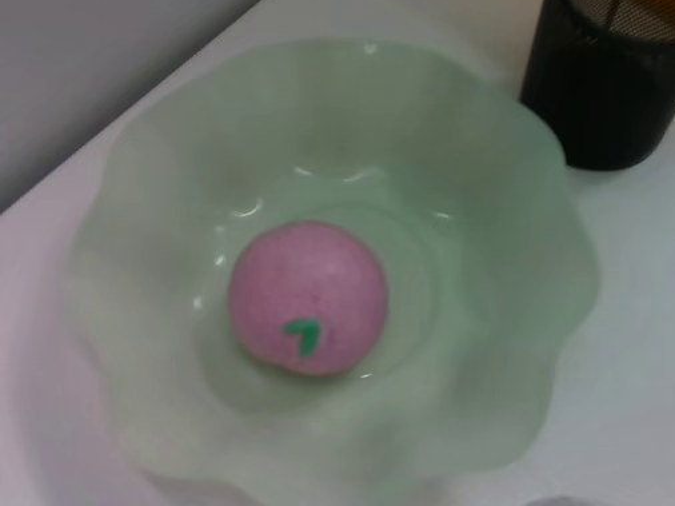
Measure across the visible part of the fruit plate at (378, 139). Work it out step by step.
True span ≈ 20.8 cm
Opposite edges: (97, 360), (568, 187)
Apparent span = sqrt((568 - 97)^2 + (360 - 187)^2) = 502 px
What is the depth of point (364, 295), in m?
0.335
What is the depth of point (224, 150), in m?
0.387
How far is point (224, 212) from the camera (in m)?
0.394
